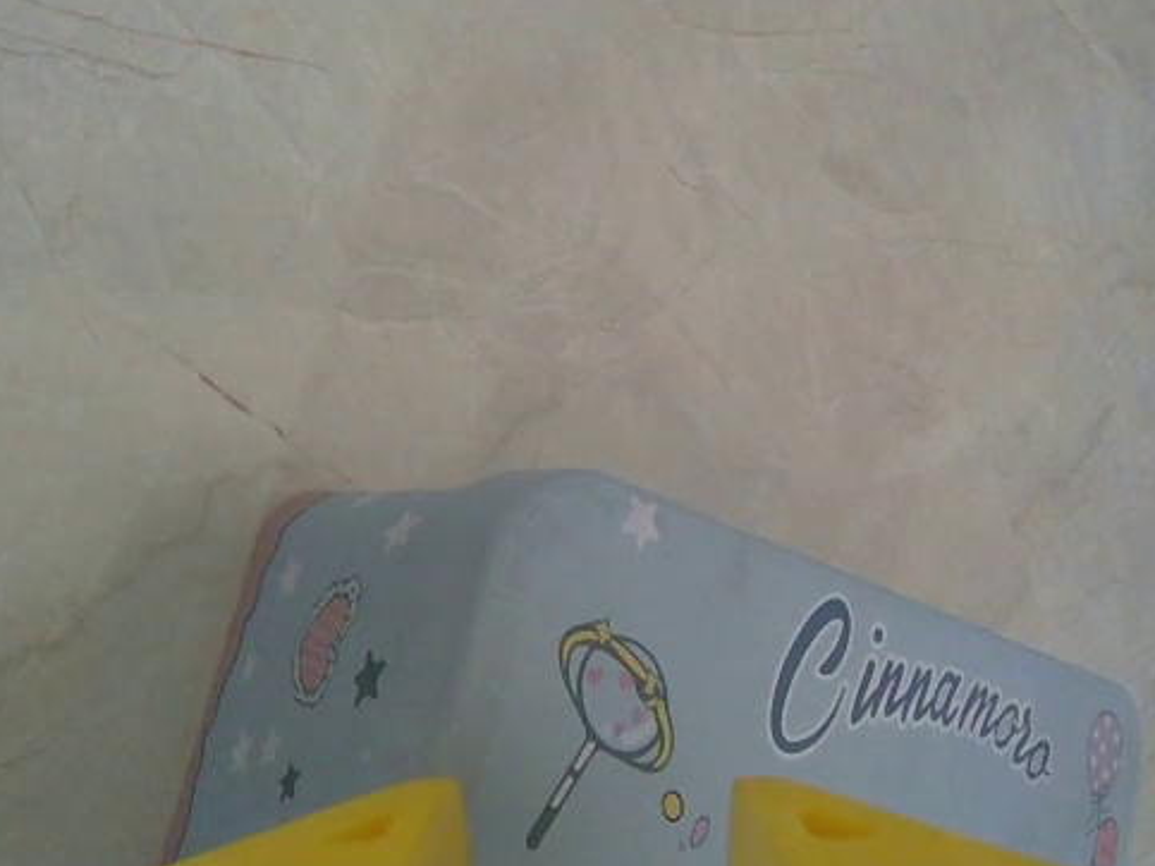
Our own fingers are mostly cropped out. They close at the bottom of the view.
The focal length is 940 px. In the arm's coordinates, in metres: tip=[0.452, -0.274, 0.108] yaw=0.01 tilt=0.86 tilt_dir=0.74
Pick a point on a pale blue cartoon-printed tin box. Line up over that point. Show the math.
Pale blue cartoon-printed tin box: at (790, 613)
Where the gripper would land: (531, 806)
Error right in the image ≈ 0.043 m
Error up in the image ≈ 0.019 m
Image right, in the arm's axes = (cos(yaw), sin(yaw)) = (cos(0.01), sin(0.01)) = (1.000, 0.010)
Image up, in the arm's axes = (-sin(yaw), cos(yaw)) = (-0.010, 1.000)
Move = error right × image right + error up × image up = 0.043 × (1.000, 0.010) + 0.019 × (-0.010, 1.000) = (0.043, 0.019) m
Goal = tip + move = (0.452, -0.274) + (0.043, 0.019) = (0.495, -0.255) m
Distance to move = √(0.043² + 0.019²) = 0.047 m
Lined up before the move (within 0.02 m)? 0.047 ≥ 0.02, so no
